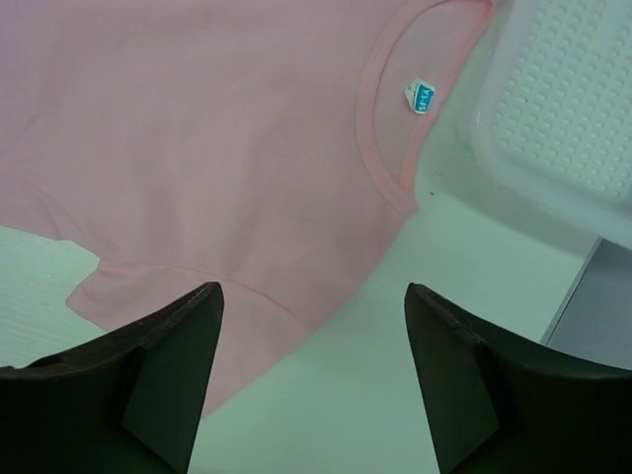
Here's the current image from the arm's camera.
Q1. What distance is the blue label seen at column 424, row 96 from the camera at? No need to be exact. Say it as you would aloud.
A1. Thirty-one centimetres.

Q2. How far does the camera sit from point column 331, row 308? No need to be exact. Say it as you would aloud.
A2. Thirty-four centimetres.

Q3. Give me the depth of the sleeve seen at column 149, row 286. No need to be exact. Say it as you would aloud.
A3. Thirty-one centimetres.

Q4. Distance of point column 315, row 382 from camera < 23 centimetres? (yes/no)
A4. No.

